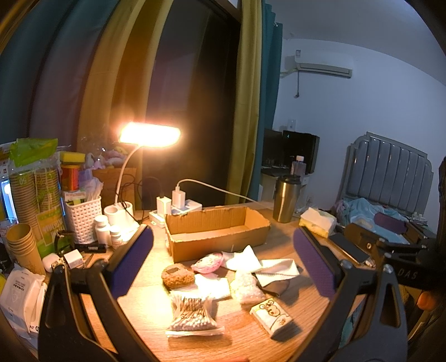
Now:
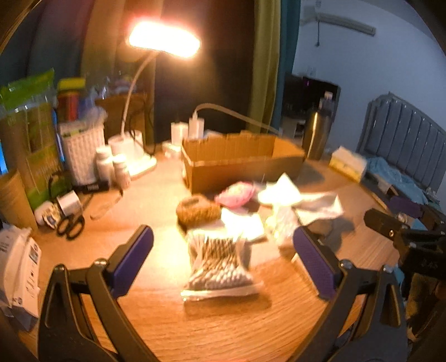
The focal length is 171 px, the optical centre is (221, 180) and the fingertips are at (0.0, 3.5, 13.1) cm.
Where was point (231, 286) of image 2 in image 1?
[201, 329]
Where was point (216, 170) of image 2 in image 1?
[193, 243]
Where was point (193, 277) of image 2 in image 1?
[174, 322]
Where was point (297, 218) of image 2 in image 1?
[256, 281]
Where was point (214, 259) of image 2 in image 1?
[188, 312]
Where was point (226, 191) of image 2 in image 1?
[199, 262]
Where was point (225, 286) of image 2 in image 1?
[196, 329]
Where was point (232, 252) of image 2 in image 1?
[201, 307]
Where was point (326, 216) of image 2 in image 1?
[282, 278]
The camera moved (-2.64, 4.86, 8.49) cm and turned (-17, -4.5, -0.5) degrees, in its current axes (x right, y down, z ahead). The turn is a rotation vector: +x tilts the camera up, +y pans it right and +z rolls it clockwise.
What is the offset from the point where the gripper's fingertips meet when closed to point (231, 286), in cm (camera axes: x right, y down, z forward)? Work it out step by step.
Same point in image 1: (201, 329)
Lens distortion: too large to triangulate
Depth ≈ 15.5 cm
Right of the camera ≈ 1.0 cm
Down from the camera ≈ 11.2 cm
From the fingertips = (right, down, depth) - fingertips = (1.0, 11.2, 15.5) - (0.0, 3.5, 13.1) = (1.0, 7.7, 2.4) cm
Between the fingers? no
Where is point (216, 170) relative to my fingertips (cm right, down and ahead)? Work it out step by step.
Same point in image 1: (193, 243)
Lens distortion: too large to triangulate
Depth ≈ 28.6 cm
Right of the camera = (x - centre x) * depth / focal length = (216 - 221) * 28.6 / 171 = -0.8 cm
Down from the camera = (y - centre y) * depth / focal length = (170 - 180) * 28.6 / 171 = -1.7 cm
From the fingertips = (right, down, depth) - fingertips = (-0.8, -1.7, 28.6) - (0.0, 3.5, 13.1) = (-0.8, -5.2, 15.5) cm
Between the fingers? no
